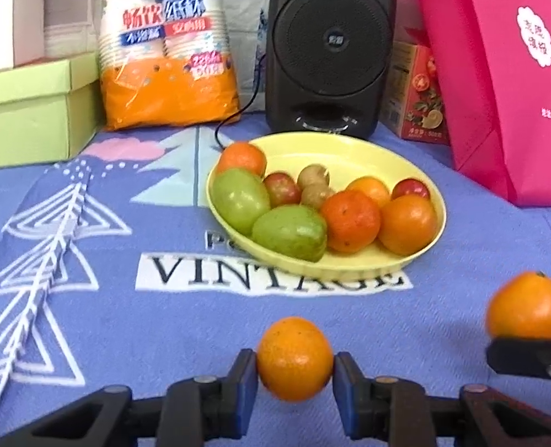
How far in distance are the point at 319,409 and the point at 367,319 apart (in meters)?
0.071

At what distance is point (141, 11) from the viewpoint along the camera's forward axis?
1.280 ft

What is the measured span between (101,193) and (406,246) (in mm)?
248

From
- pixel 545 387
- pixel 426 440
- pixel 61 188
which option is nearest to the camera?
pixel 426 440

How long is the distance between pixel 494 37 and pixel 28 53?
51.1cm

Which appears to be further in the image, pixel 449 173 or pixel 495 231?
pixel 449 173

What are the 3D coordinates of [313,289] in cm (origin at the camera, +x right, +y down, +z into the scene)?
(2.3, 4.1, 25.5)

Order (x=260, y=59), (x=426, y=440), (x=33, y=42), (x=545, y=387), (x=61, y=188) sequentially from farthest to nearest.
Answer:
(x=260, y=59) → (x=33, y=42) → (x=61, y=188) → (x=545, y=387) → (x=426, y=440)

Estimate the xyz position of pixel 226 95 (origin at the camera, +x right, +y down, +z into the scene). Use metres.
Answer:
(-0.056, -0.148, 0.457)

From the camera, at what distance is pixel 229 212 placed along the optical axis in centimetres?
28.8

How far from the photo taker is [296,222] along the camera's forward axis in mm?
263

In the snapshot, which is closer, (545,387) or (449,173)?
(545,387)

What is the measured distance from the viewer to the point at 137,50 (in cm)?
40.3

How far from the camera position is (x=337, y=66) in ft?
1.353

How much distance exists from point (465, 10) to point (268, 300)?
35.9 cm

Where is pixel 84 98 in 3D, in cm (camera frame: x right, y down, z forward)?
(-19.9, -13.4, 38.5)

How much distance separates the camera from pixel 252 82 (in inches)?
21.74

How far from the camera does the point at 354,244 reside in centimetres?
27.7

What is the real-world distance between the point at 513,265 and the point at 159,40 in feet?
1.346

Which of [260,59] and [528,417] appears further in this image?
[260,59]

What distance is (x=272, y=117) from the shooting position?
1.463 feet

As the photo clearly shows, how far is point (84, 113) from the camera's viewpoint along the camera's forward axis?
1.283 feet

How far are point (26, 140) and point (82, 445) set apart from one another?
377 millimetres
